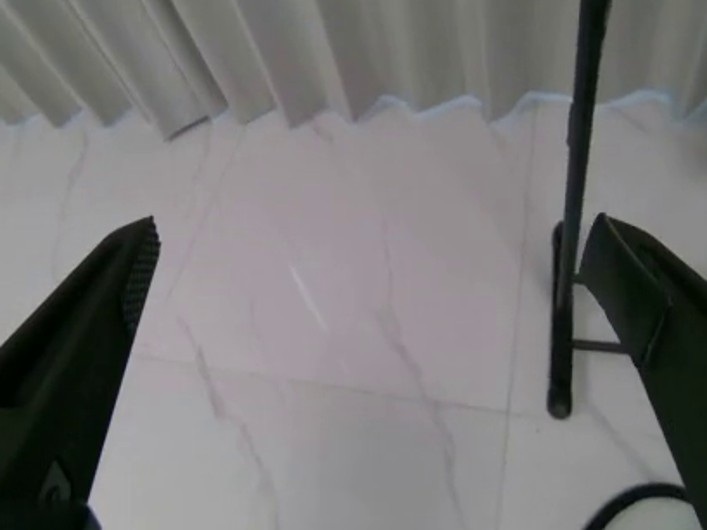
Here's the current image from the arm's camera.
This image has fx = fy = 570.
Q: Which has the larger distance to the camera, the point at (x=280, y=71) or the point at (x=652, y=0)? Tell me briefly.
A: Farther: the point at (x=280, y=71)
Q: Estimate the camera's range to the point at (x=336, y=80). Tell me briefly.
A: Looks like 1.45 m.
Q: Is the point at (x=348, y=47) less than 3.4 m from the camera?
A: yes
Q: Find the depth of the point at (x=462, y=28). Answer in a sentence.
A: The camera is 1.32 m from the point at (x=462, y=28).
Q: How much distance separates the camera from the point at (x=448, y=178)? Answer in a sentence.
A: The point at (x=448, y=178) sits about 1.38 m away.
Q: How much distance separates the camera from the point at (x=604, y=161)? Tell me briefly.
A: Close to 1.30 m.
